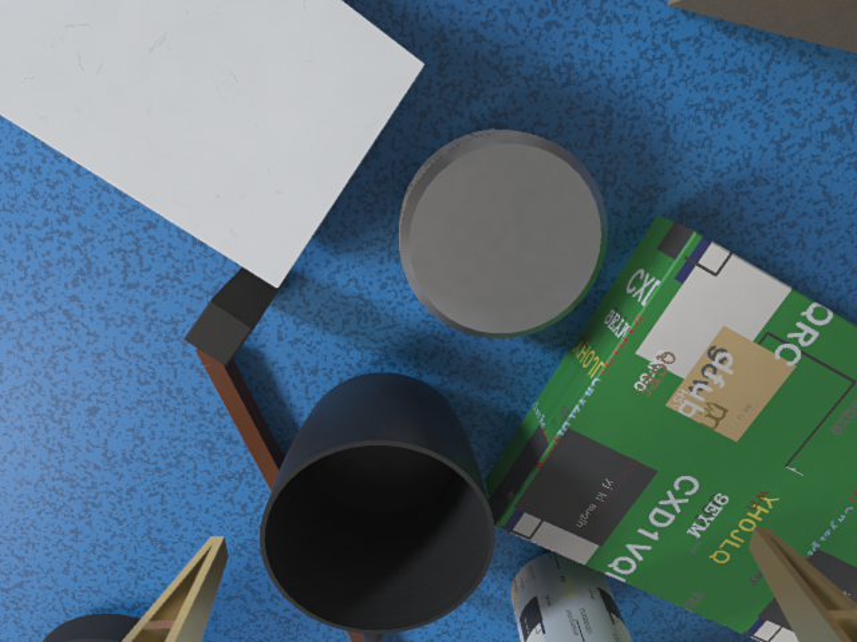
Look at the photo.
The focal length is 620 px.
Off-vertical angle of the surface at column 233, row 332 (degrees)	90
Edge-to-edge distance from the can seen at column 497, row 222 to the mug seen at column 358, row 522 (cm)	3.6
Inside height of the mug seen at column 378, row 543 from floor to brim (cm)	7.2
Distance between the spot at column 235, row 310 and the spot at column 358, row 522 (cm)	14.9
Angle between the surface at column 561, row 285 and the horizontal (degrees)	0
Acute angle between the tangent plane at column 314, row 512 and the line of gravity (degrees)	6
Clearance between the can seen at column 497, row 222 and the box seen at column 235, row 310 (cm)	5.3
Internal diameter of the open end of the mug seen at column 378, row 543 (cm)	8.9
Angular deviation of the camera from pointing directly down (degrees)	20
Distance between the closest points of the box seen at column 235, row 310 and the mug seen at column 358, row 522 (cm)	4.5
